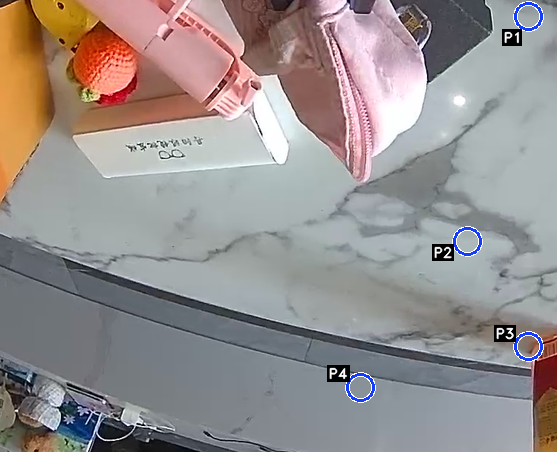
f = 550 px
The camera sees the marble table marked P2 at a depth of 0.436 meters.
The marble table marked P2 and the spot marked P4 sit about 1.420 meters from each other.
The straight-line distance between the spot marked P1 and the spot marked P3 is 0.418 meters.
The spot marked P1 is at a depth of 0.265 meters.
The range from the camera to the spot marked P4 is 1.755 meters.
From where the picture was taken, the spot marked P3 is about 0.567 meters away.
